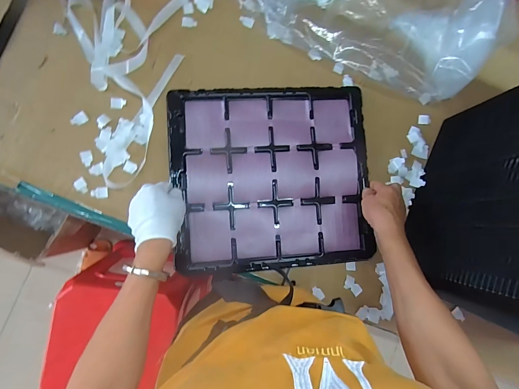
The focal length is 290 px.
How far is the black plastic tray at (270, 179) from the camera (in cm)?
52.3
